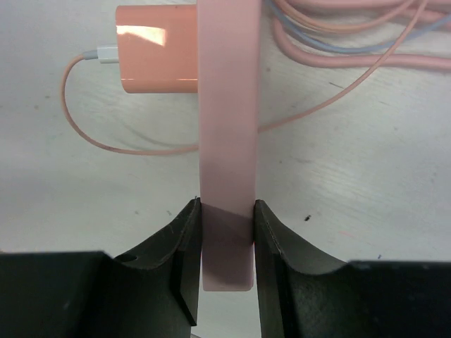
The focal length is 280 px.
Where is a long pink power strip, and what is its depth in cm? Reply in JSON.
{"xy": [227, 22], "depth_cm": 11.2}
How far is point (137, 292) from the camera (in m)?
0.049
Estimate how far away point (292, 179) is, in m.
0.221
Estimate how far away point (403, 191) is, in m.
0.208
